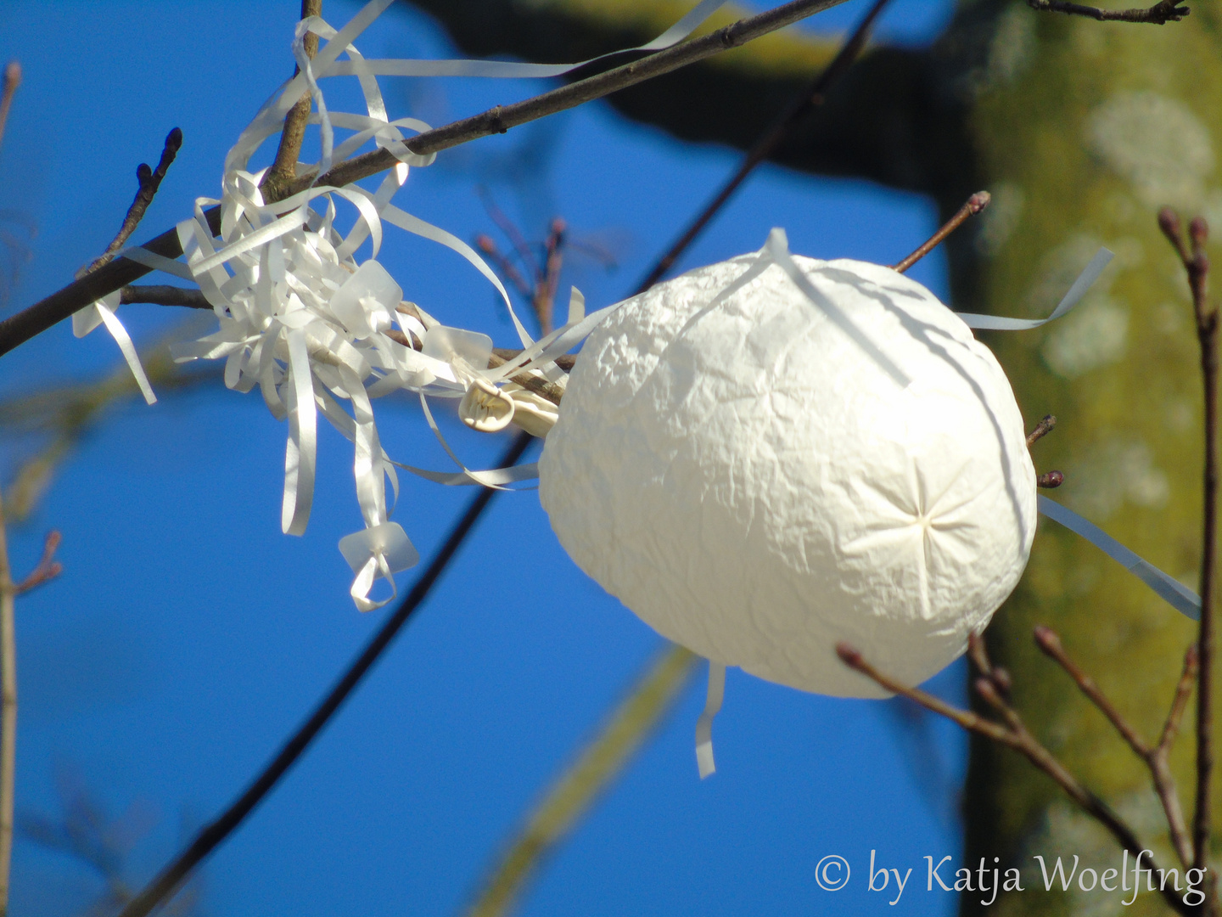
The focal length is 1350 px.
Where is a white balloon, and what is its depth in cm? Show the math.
Pixel: (796, 471)
Edges: (561, 405), (1030, 537)
Apparent size = sqrt((1030 - 561)^2 + (537 - 405)^2) = 487 px
Real size: about 11.0 cm
Distance from the camera = focal length * real size / apparent size = 1350 * 11.0 / 487 = 30.5 cm
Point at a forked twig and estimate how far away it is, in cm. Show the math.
Pixel: (1207, 541)
Edges: (1197, 218), (1207, 912)
Apparent size = sqrt((1207 - 1197)^2 + (912 - 218)^2) = 694 px
Real size: about 13.4 cm
Distance from the camera = focal length * real size / apparent size = 1350 * 13.4 / 694 = 26.1 cm
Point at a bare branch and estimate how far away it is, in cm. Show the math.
Pixel: (141, 197)
Edges: (91, 272), (180, 131)
Apparent size = sqrt((180 - 91)^2 + (272 - 131)^2) = 167 px
Real size: about 4.4 cm
Distance from the camera = focal length * real size / apparent size = 1350 * 4.4 / 167 = 35.6 cm
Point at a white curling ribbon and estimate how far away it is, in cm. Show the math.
Pixel: (299, 441)
Edges: (297, 533), (302, 330)
Apparent size = sqrt((302 - 297)^2 + (533 - 330)^2) = 203 px
Real size: about 5.0 cm
Distance from the camera = focal length * real size / apparent size = 1350 * 5.0 / 203 = 33.3 cm
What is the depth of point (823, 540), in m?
0.29
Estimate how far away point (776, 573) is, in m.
0.30
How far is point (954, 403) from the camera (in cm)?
30.2
